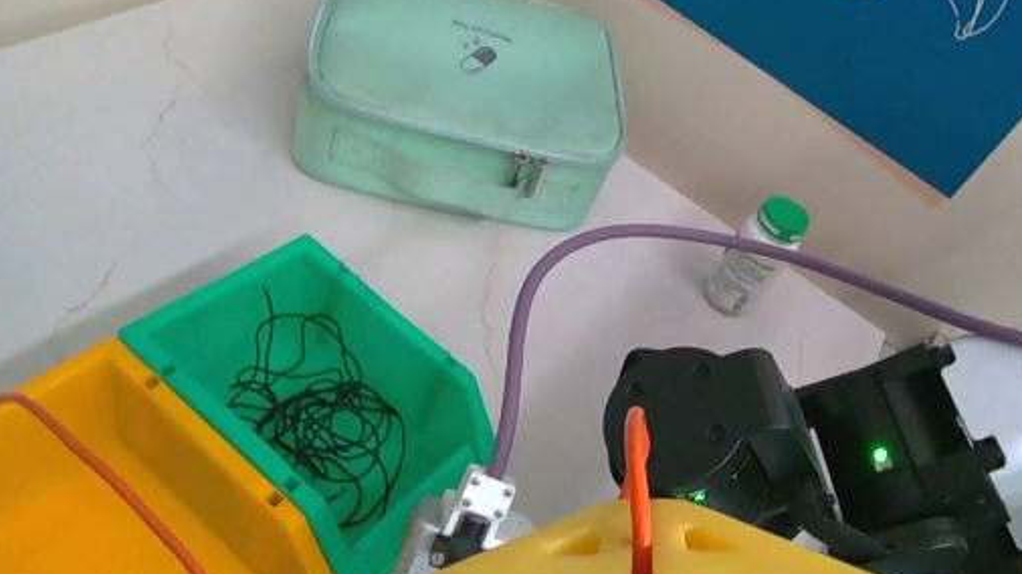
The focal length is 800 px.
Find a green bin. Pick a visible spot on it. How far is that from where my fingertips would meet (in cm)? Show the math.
Where the fingertips would meet: at (642, 541), depth ≈ 9.4 cm
Green bin: at (423, 370), depth ≈ 47.1 cm
Ahead = object depth − fingertip depth = 47.1 − 9.4 = 37.7 cm
Right of the fingertips ≈ -12.4 cm
Down from the fingertips ≈ 3.9 cm
Straight-line distance = √(ahead² + right² + down²) = √(37.7² + (-12.4)² + 3.9²) = 39.9 cm
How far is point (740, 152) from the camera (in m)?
0.804
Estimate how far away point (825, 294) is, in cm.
76.5
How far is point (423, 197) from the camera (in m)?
0.624
